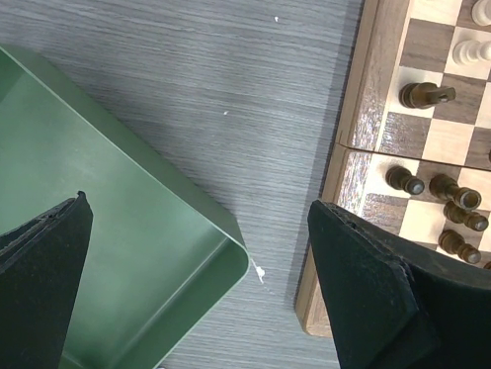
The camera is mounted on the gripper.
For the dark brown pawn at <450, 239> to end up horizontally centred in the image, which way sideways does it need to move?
left
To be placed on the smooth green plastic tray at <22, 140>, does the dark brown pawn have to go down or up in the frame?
up
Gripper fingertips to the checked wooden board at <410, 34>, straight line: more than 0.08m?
yes
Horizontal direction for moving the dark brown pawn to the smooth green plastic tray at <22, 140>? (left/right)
left
